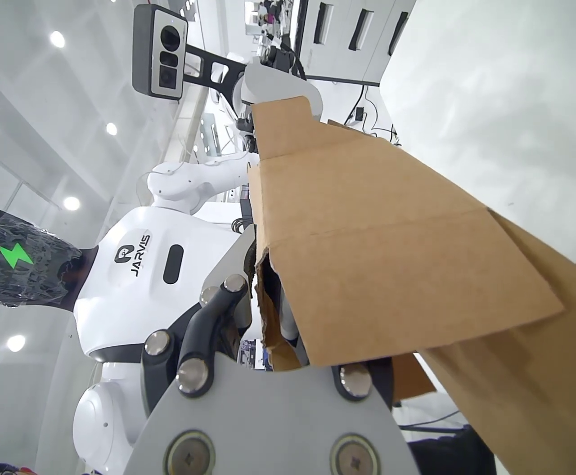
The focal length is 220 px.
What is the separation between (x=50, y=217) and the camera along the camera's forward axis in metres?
3.052

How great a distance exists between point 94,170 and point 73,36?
2.264 metres

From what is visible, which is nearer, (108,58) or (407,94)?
(407,94)

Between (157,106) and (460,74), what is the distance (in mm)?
6448

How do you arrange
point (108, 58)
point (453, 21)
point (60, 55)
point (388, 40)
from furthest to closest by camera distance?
1. point (108, 58)
2. point (60, 55)
3. point (388, 40)
4. point (453, 21)

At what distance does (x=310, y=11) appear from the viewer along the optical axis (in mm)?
618

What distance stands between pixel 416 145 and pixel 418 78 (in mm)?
140

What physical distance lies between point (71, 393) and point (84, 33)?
19.854ft

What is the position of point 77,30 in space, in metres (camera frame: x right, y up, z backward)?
(-3.380, 3.499, -3.163)

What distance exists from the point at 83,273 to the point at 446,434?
63.50 inches

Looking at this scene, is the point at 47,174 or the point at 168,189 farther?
the point at 47,174

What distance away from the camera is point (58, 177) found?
314.8cm

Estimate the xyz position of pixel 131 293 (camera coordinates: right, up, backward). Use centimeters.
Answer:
(-23.4, -9.4, -34.1)

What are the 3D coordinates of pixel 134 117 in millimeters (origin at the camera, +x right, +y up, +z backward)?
(-3124, 2590, -4550)

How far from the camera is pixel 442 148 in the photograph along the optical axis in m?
0.356

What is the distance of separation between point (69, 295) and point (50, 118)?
14.410 feet

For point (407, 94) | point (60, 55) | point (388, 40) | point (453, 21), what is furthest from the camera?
point (60, 55)

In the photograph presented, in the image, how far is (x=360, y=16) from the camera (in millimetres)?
618

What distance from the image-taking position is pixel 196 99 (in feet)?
17.509

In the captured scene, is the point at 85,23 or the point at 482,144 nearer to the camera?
the point at 482,144

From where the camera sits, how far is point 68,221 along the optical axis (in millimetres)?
3316

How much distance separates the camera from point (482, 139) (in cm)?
28.2

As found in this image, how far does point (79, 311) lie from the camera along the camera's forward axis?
359 millimetres
